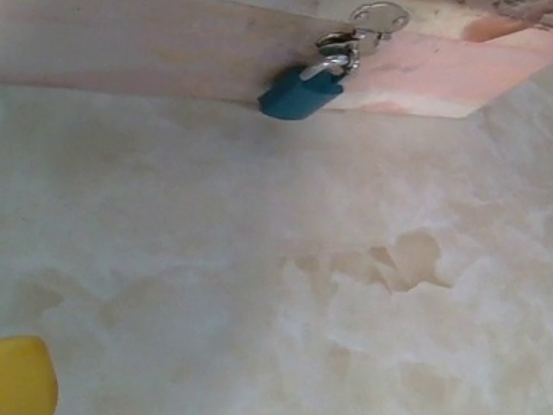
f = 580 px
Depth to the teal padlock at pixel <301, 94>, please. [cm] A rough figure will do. 22cm
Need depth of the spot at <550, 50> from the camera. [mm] 232mm
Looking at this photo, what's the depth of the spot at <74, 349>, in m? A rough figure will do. 0.19m
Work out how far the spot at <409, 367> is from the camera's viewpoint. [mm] 240mm
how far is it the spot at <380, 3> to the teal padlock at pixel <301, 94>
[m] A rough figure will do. 0.05m
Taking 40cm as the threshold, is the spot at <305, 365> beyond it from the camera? no
